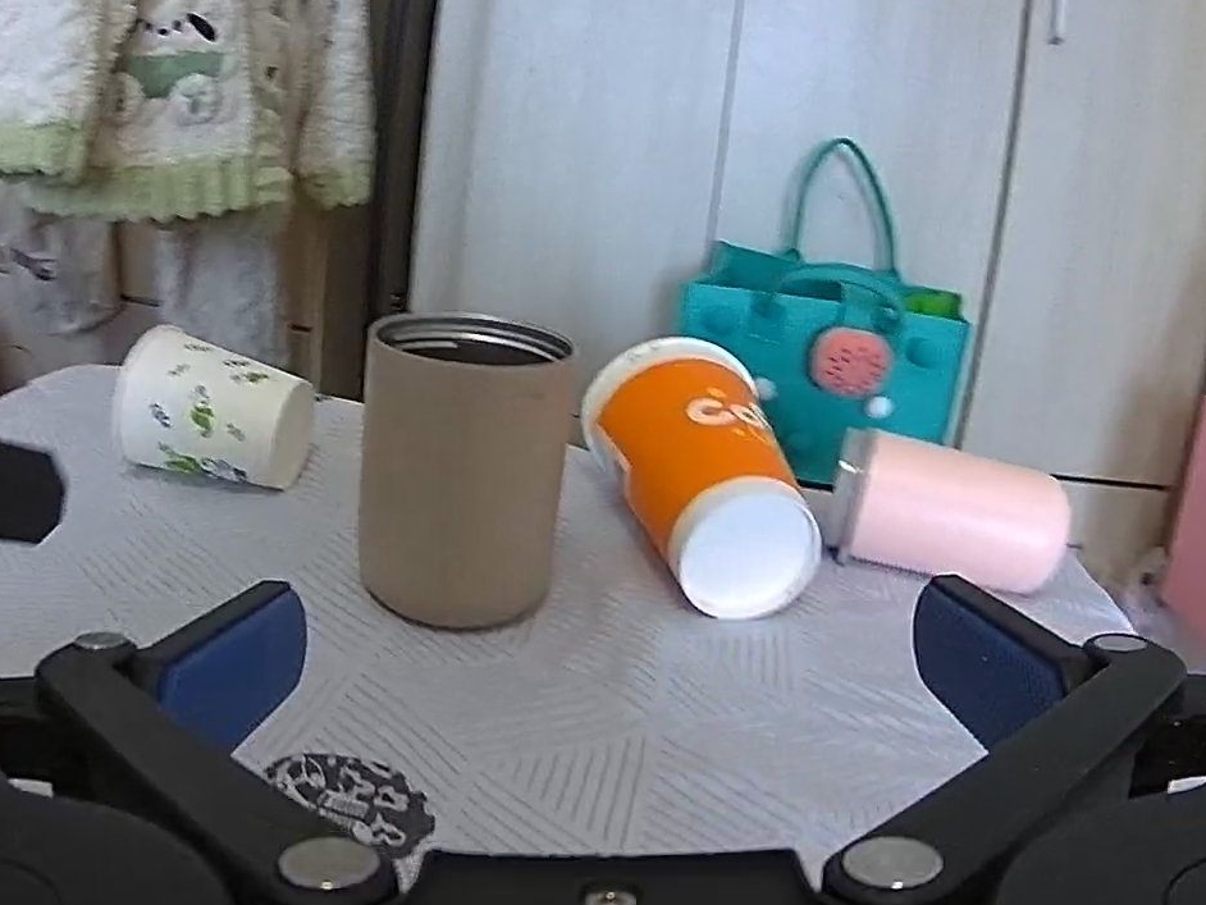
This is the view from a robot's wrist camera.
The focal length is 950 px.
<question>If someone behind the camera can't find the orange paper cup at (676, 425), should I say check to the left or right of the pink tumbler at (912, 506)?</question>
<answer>Left.</answer>
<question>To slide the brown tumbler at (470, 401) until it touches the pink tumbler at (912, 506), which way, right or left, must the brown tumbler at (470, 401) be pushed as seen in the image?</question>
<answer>Right.</answer>
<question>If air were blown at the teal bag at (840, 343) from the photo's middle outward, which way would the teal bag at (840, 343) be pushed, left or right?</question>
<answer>Right.</answer>
